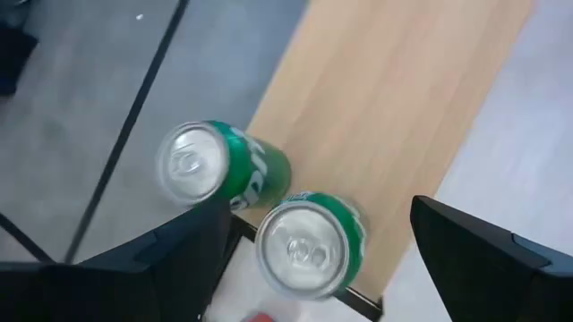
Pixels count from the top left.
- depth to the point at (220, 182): 18.7 cm
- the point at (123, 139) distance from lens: 167.9 cm
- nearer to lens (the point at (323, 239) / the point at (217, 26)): The point at (323, 239)
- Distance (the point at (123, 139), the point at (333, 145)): 172.1 cm
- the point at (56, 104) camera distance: 191.9 cm
